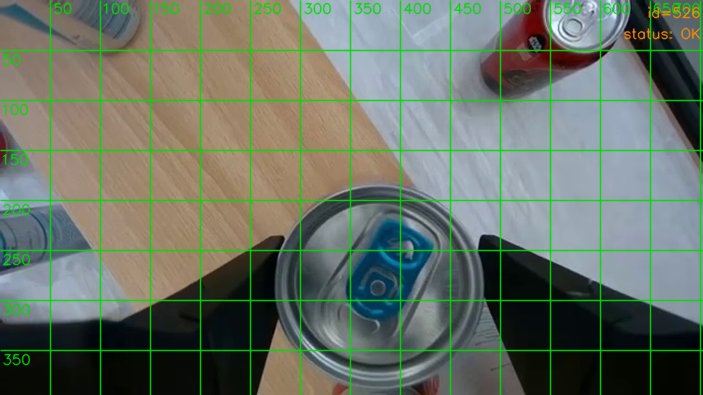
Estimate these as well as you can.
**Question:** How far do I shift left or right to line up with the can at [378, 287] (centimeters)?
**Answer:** left: 0.3 cm

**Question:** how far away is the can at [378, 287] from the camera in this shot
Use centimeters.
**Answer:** 8.9 cm

